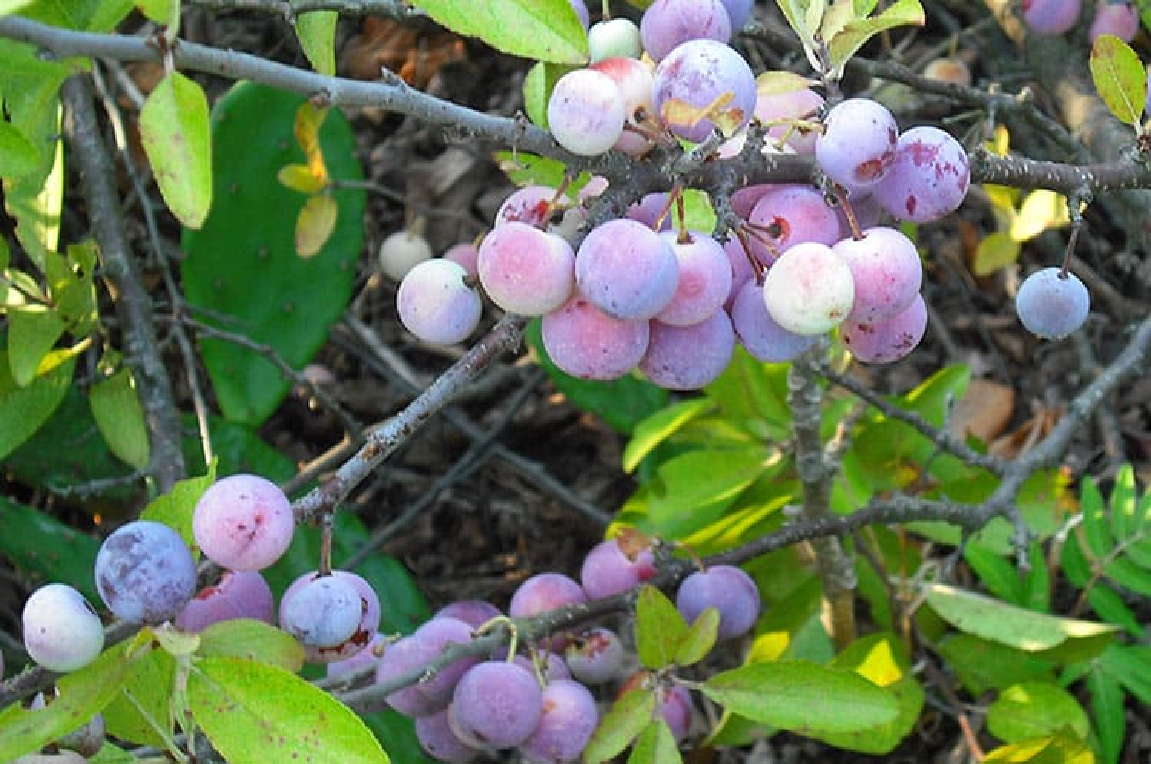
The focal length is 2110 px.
Say how far pixel (720, 103) is from the broad green leaf at pixel (803, 697). No need to be exact.
16 cm
Looking at this photo, what's the depth of the broad green leaf at pixel (803, 697)? No need to be exact.
45 cm
What is the distance between the camera and pixel (677, 491)? No need to be exact.
56 cm
